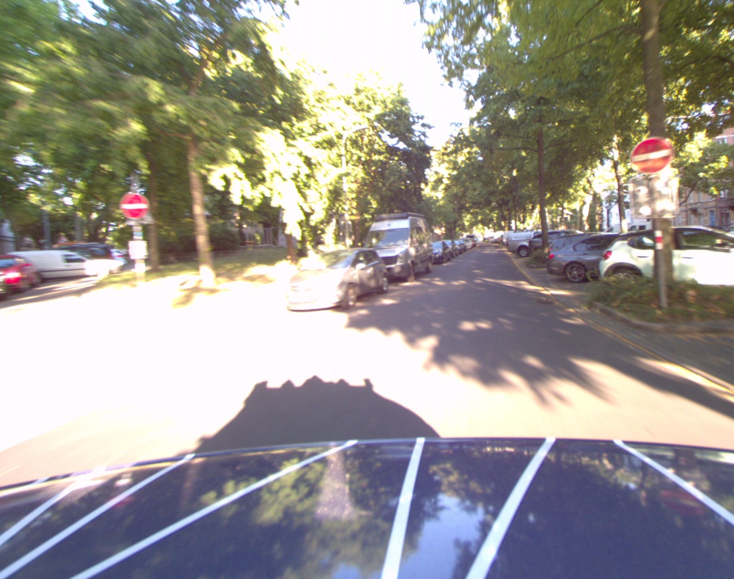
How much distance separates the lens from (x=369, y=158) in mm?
21039

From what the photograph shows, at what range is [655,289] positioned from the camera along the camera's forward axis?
5890 mm

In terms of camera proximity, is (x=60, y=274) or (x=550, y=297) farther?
(x=60, y=274)

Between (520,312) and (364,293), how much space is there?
3.98m

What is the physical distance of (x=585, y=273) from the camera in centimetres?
1064

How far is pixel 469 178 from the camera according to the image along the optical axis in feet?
95.1

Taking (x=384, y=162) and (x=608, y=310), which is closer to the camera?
(x=608, y=310)

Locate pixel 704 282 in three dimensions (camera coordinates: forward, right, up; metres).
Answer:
(6.87, 6.81, 0.09)

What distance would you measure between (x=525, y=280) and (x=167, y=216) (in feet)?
54.1

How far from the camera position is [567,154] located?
19242 millimetres

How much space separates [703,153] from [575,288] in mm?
45900

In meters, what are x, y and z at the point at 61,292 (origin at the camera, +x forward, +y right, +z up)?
(15.75, -10.83, 0.01)

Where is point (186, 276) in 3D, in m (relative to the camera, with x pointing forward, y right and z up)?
(15.51, -6.54, 0.56)

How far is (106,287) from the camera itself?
14.0 m

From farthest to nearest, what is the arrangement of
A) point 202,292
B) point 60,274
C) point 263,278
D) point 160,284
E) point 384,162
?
point 384,162
point 60,274
point 263,278
point 160,284
point 202,292

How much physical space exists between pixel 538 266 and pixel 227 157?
1340 cm

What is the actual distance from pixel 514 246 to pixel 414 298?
17.3m

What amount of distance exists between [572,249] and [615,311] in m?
5.03

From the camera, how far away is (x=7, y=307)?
501 inches

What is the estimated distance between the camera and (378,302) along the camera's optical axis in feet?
35.6

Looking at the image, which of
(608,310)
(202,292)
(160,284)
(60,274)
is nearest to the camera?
(608,310)

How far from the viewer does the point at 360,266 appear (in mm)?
11775

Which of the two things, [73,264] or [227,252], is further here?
[227,252]
